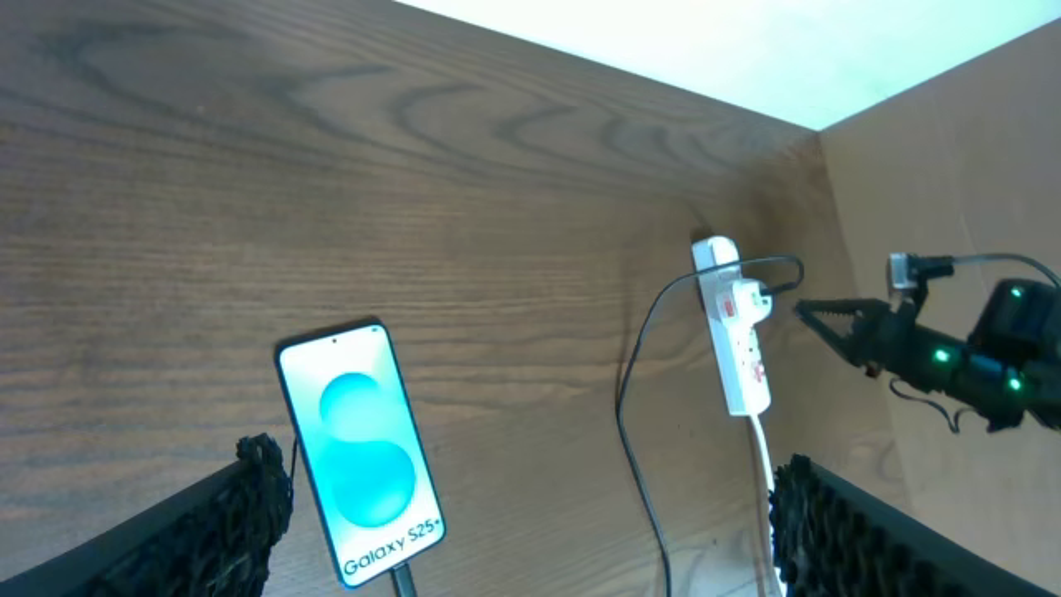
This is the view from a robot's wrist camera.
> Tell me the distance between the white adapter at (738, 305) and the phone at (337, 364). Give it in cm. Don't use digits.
Forty-one centimetres.
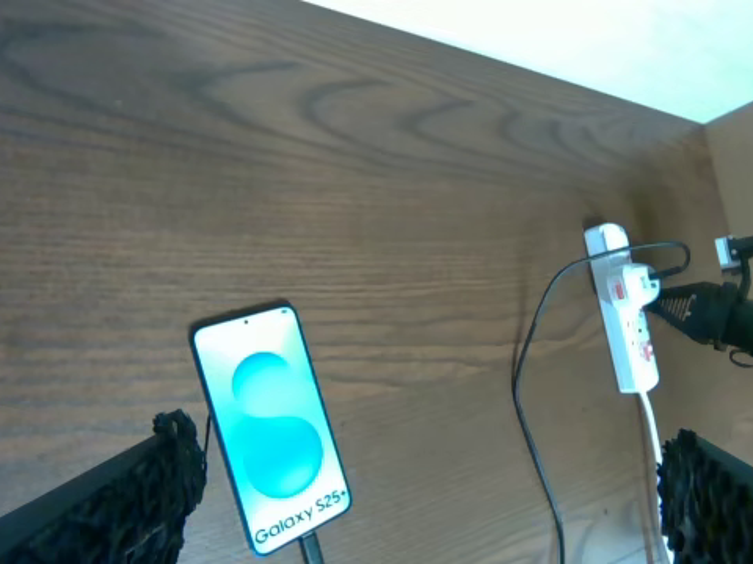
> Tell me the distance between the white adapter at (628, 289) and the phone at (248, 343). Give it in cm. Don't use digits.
Forty-one centimetres.
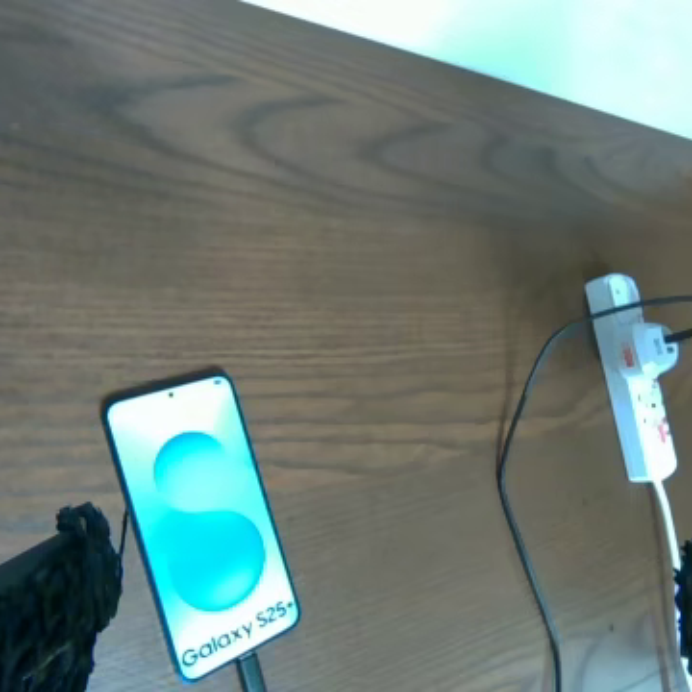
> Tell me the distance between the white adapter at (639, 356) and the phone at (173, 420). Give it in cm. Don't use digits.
Forty-one centimetres.
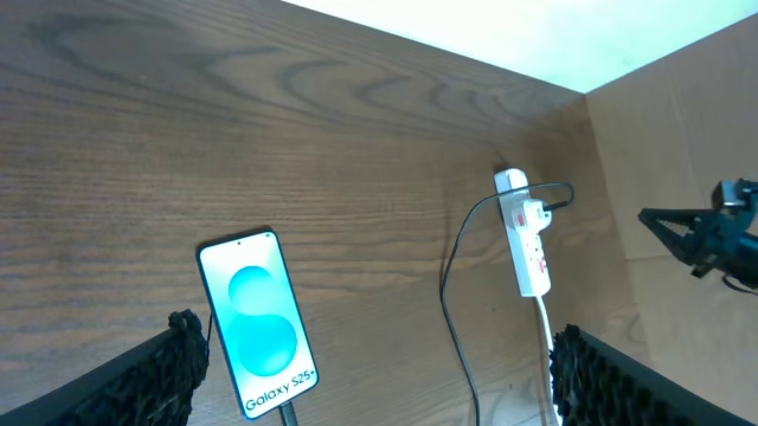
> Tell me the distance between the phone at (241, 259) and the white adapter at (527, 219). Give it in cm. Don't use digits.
Forty-one centimetres.
